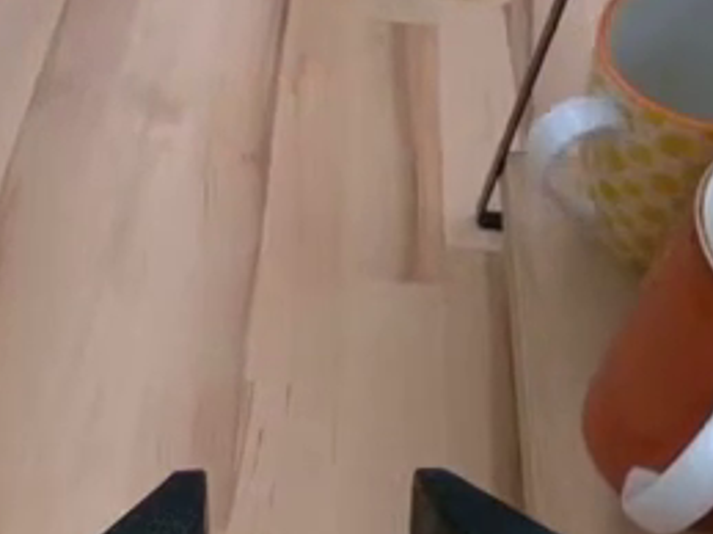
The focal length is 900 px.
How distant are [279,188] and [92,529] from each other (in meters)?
0.21

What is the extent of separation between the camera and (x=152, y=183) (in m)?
0.47

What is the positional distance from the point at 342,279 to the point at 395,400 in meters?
0.07

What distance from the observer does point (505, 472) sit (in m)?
0.39

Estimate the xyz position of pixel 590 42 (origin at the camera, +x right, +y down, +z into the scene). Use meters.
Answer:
(0.141, -0.137, 0.589)

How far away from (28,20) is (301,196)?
21.3 cm

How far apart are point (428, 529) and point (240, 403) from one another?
30.4 centimetres

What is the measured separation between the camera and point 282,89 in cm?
52.6

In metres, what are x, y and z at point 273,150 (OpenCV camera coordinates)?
(-0.047, -0.063, 0.496)

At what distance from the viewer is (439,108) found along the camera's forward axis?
533mm

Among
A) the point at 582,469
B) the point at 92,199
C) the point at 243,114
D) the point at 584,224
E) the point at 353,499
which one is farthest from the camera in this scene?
the point at 243,114

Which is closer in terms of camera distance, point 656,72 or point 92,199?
point 656,72

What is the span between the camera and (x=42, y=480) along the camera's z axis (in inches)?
14.09

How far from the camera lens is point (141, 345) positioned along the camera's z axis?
40.6 centimetres

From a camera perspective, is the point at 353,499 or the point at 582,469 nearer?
the point at 582,469

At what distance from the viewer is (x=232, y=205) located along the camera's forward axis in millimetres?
467

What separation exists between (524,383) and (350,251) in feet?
0.41

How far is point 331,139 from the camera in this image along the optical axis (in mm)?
506

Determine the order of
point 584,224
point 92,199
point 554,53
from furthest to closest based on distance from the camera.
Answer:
point 554,53 > point 92,199 > point 584,224

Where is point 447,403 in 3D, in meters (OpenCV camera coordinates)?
(0.040, 0.062, 0.411)

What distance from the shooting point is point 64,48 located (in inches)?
20.66

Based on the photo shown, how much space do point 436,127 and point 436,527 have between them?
0.44m

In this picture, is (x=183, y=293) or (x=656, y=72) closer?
(x=656, y=72)
